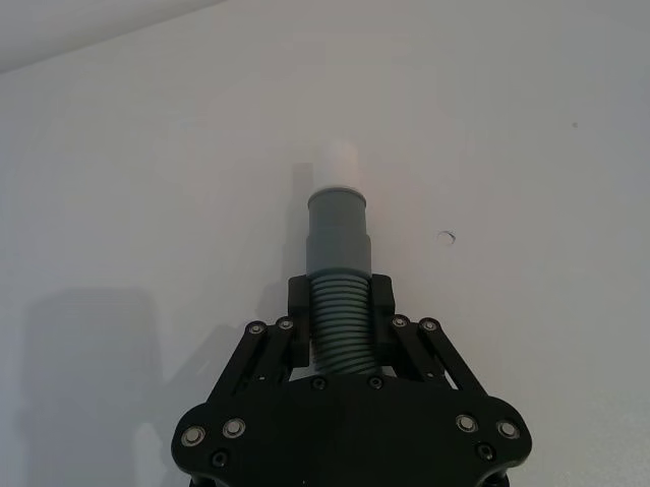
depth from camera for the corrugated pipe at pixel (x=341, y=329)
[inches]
5.8 in.
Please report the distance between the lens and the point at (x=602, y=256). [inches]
7.0 in.
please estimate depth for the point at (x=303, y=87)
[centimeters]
23.8 cm.
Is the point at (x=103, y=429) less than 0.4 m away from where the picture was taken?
Yes.
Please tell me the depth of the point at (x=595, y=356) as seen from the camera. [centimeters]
16.0 cm.
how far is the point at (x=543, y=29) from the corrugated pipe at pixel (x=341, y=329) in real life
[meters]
0.217 m.
